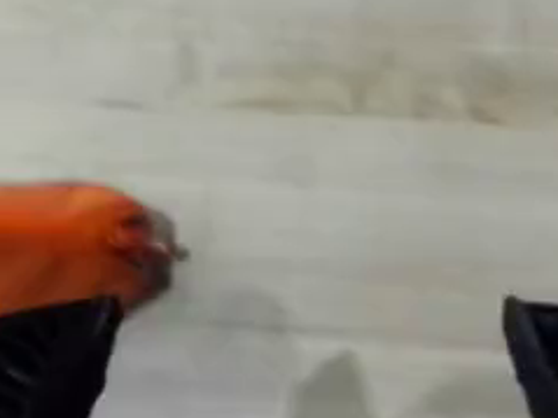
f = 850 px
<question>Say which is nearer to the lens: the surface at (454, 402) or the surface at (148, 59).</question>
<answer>surface at (454, 402)</answer>
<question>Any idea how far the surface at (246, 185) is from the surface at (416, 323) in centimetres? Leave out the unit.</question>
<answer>13.1</answer>
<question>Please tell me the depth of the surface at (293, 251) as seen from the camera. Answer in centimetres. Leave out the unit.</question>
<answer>50.7</answer>
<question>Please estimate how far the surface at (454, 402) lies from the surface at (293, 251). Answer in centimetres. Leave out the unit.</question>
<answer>12.8</answer>
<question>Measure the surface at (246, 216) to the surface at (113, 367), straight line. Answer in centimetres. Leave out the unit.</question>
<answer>11.9</answer>
